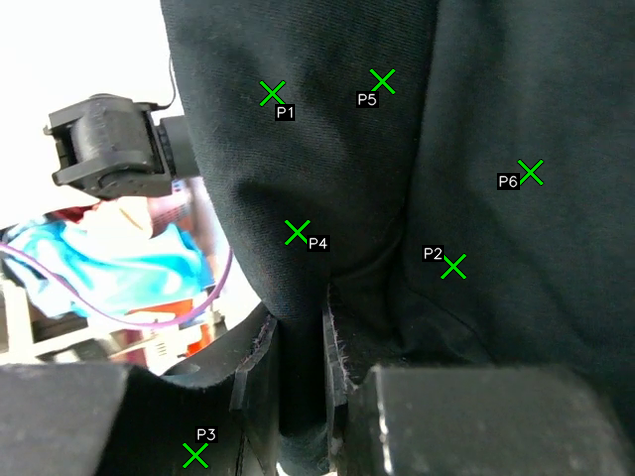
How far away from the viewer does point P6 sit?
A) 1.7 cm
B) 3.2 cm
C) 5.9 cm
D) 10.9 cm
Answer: D) 10.9 cm
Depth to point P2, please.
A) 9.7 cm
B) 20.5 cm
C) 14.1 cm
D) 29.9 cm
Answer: C) 14.1 cm
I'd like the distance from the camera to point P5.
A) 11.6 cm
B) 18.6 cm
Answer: A) 11.6 cm
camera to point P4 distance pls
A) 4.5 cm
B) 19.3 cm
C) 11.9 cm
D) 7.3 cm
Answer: C) 11.9 cm
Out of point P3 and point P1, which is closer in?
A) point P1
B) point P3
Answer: B) point P3
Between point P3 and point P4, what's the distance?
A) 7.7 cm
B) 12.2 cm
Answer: A) 7.7 cm
